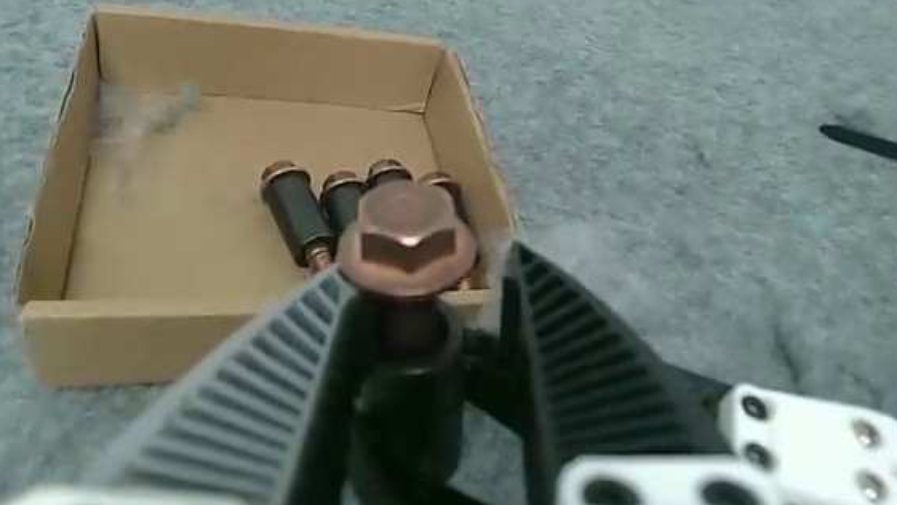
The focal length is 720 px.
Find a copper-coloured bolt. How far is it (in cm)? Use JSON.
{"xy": [405, 250], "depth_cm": 10.9}
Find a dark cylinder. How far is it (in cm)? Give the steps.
Location: (288, 194)
Endpoints: (278, 226), (318, 205)
Apparent size = √((318 - 278)² + (226 - 205)²) = 45 px
Real size ≈ 1.8 cm
Distance = focal length × real size / apparent size = 720 × 1.8 / 45 = 28.8 cm
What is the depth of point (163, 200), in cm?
30.2
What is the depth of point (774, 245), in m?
0.37
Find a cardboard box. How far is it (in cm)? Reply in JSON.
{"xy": [146, 266], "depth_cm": 27.8}
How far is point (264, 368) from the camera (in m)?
0.10
